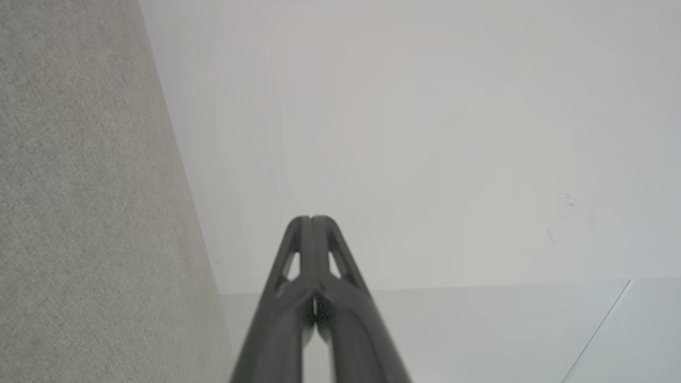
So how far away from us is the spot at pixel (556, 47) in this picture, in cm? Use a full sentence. The spot at pixel (556, 47) lies at roughly 50.2 centimeters from the camera.
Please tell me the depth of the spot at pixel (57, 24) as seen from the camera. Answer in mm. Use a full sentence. The distance from the camera to the spot at pixel (57, 24) is 202 millimeters.
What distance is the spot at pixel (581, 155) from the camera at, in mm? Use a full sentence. The distance between the lens and the spot at pixel (581, 155) is 602 millimeters.
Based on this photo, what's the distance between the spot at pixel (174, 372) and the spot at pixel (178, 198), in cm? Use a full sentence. The actual distance between the spot at pixel (174, 372) and the spot at pixel (178, 198) is close to 15.7 centimeters.
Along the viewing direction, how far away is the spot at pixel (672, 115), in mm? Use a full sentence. The distance from the camera to the spot at pixel (672, 115) is 564 millimeters.
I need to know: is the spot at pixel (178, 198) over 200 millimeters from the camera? yes
